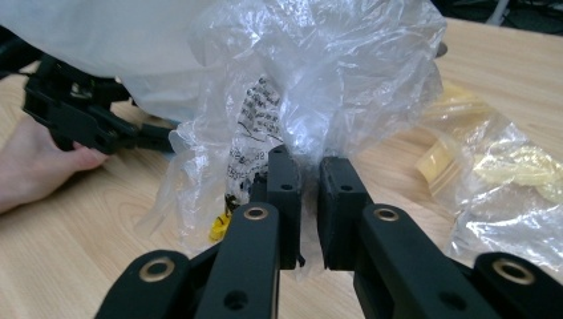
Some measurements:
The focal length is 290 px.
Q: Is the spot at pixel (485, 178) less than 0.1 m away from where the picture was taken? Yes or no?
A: No
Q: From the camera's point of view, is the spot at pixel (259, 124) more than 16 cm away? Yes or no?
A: No
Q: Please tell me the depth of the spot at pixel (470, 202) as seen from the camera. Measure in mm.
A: Looks like 228 mm.
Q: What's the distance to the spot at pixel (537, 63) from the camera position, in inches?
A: 12.9 in.
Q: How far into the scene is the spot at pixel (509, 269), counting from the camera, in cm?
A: 5.7 cm.
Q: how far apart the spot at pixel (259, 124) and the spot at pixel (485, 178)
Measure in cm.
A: They're about 22.3 cm apart.
